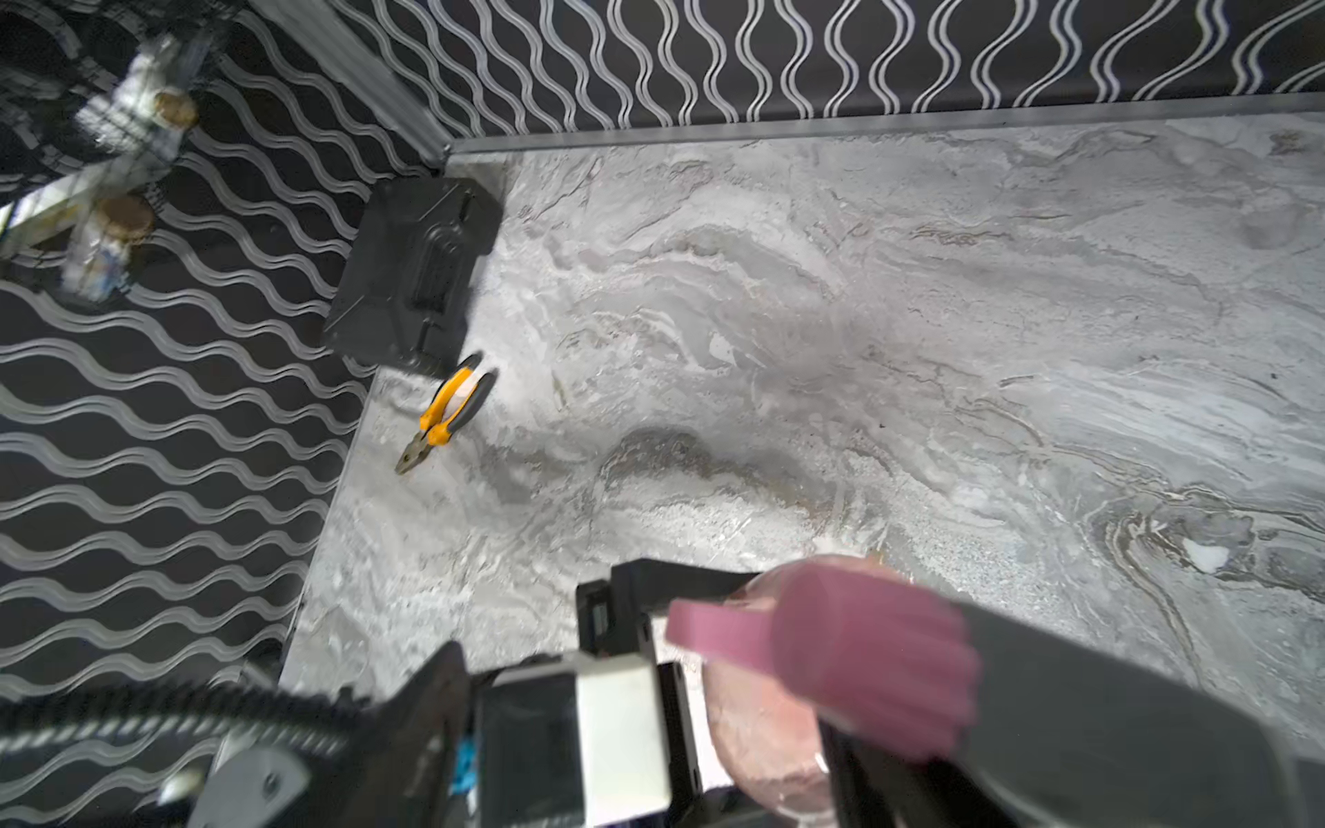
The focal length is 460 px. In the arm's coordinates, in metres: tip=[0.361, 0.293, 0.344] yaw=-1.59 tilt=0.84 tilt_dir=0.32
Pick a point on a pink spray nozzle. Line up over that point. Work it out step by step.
Pink spray nozzle: at (858, 639)
Spot straight below the gripper: (782, 594)
Gap right in the image ≈ 0.040 m
Gap up in the image ≈ 0.009 m (measured parallel to the ground, though from here the point appears below the landing spot)
Image right, in the arm's axes = (cos(yaw), sin(yaw)) = (cos(-1.59), sin(-1.59)) = (-0.019, -1.000)
Image up, in the arm's axes = (-sin(yaw), cos(yaw)) = (1.000, -0.019)
Move = gap right * image right + gap up * image up = 0.040 * (-0.019, -1.000) + 0.009 * (1.000, -0.019) = (0.008, -0.040) m
New position = tip + move = (0.361, 0.293) + (0.008, -0.040) = (0.369, 0.253) m
Length of the move = sqrt(0.008^2 + (-0.040)^2) = 0.041 m
Lined up to begin with (within 0.02 m)? 0.041 >= 0.02, so no
